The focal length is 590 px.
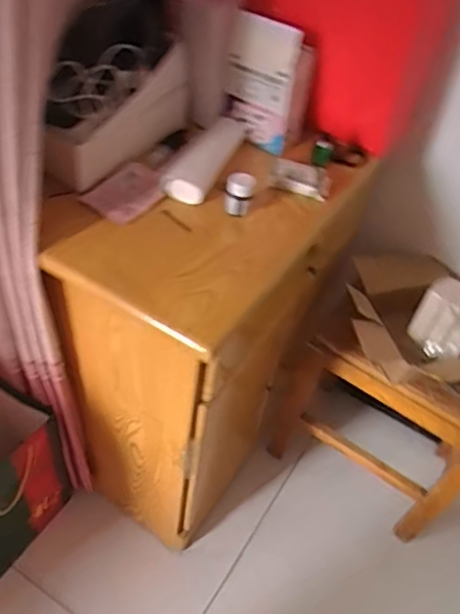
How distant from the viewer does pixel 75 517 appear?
120.2 centimetres

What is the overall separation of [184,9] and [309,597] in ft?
3.613

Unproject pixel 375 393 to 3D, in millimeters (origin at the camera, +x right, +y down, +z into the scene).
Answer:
(251, 149, 1032)

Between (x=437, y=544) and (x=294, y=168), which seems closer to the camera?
(x=294, y=168)

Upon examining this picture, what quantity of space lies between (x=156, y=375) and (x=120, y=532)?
583mm

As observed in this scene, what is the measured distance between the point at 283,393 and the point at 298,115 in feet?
1.805

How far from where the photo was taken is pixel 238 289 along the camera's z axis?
0.682 meters

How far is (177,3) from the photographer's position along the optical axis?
2.415 feet

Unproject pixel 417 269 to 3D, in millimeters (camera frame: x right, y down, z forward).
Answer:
(336, -68, 1081)

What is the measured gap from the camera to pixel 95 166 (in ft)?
2.437

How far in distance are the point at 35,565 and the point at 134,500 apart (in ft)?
0.819

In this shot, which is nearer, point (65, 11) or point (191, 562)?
point (65, 11)

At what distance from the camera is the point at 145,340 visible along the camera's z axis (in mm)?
743

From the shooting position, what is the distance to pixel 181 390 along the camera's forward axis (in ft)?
2.545

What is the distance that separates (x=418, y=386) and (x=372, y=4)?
1.902 feet

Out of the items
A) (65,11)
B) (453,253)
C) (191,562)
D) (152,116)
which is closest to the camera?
(65,11)

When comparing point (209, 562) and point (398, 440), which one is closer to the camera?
point (209, 562)

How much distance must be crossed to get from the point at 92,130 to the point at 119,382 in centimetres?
34.3

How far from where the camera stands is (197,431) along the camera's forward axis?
32.38 inches

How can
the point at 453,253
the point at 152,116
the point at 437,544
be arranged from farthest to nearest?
1. the point at 437,544
2. the point at 453,253
3. the point at 152,116

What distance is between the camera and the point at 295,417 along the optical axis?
3.880ft

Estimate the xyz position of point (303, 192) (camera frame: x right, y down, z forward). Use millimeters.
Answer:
(98, -153, 795)

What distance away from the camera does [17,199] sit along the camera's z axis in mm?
643
